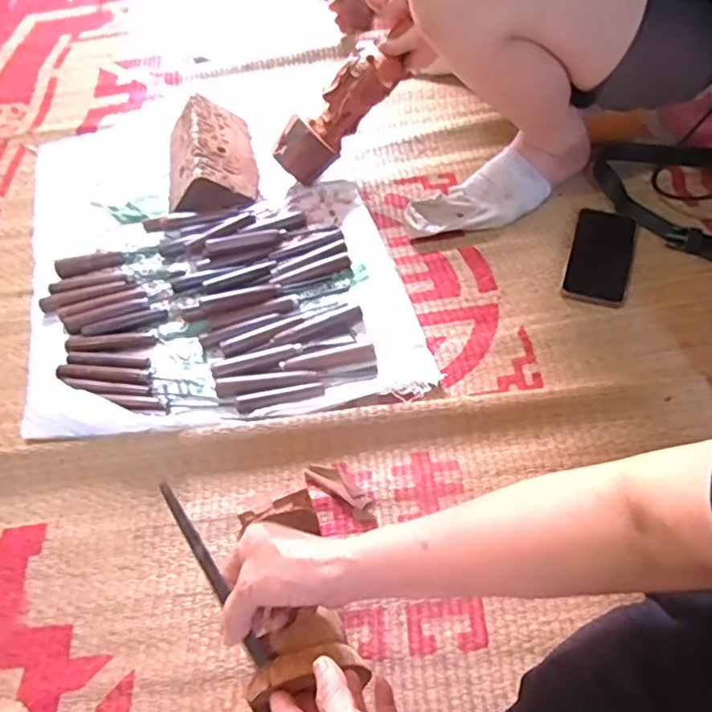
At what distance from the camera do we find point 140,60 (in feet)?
3.622

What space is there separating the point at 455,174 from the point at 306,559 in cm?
64.4

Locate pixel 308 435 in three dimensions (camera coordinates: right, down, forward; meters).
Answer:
(-0.052, 0.087, 0.648)

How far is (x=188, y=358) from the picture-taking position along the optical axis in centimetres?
72.5

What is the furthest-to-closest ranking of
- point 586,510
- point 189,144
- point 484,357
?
1. point 189,144
2. point 484,357
3. point 586,510

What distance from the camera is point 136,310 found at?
76.7 centimetres

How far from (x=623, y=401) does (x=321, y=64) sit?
772 mm

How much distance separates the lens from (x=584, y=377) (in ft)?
2.195

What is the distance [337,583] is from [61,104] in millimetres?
1004

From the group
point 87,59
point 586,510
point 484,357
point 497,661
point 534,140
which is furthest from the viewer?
point 87,59

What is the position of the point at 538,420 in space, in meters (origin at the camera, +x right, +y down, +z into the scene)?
(0.198, 0.070, 0.638)

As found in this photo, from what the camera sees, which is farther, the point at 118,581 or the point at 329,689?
the point at 118,581

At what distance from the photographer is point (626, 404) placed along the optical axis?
0.637 meters

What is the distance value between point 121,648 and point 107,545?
0.103m

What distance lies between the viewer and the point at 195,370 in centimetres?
71.5

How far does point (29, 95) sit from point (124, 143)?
0.264 m

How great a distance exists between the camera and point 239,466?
650mm

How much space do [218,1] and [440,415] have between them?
1.059 meters

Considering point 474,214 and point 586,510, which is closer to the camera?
point 586,510

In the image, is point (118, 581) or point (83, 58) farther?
point (83, 58)

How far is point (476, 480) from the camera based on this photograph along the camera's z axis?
2.008 ft

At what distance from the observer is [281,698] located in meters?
0.418

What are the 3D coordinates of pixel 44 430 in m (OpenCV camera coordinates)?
(-0.346, 0.083, 0.657)
